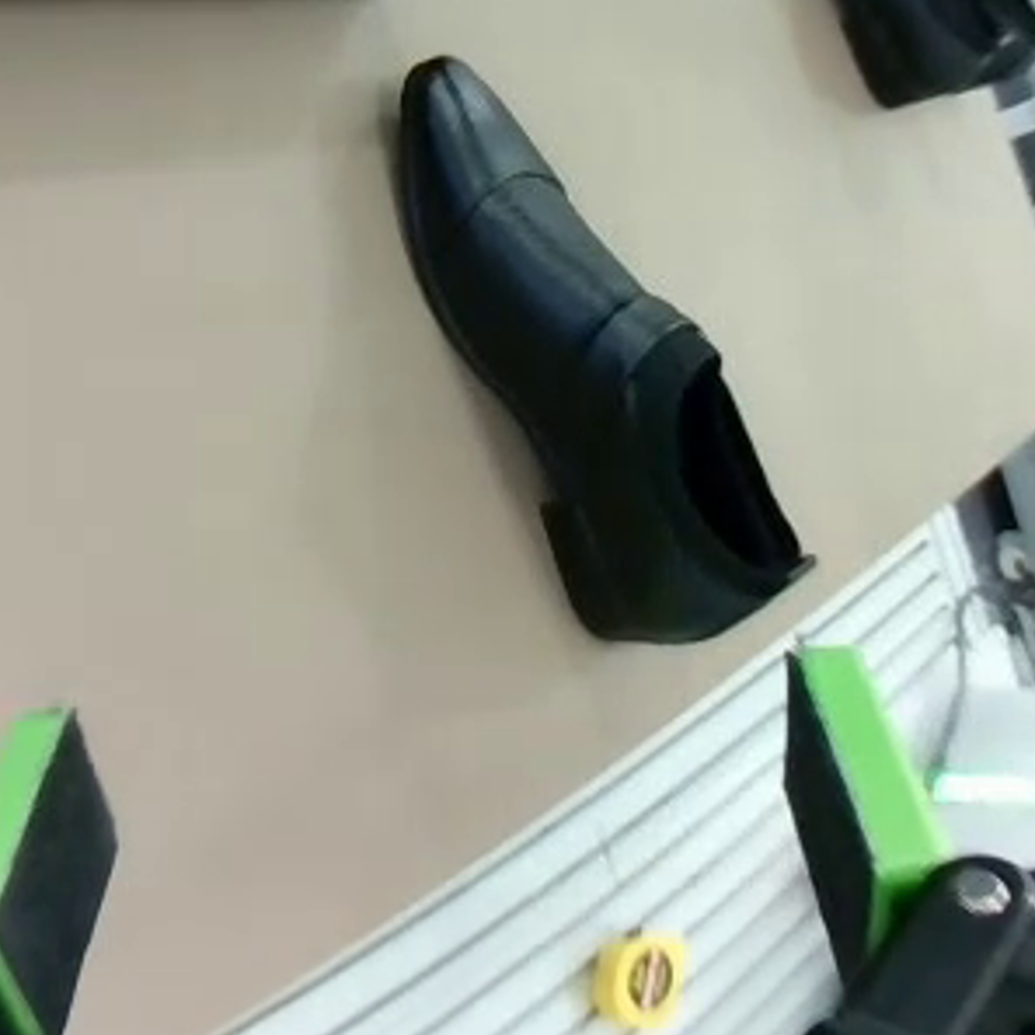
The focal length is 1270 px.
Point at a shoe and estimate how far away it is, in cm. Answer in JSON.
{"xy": [670, 531], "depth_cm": 48.1}
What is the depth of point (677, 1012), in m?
0.718
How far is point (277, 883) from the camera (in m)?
0.425
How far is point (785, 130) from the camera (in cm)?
76.7
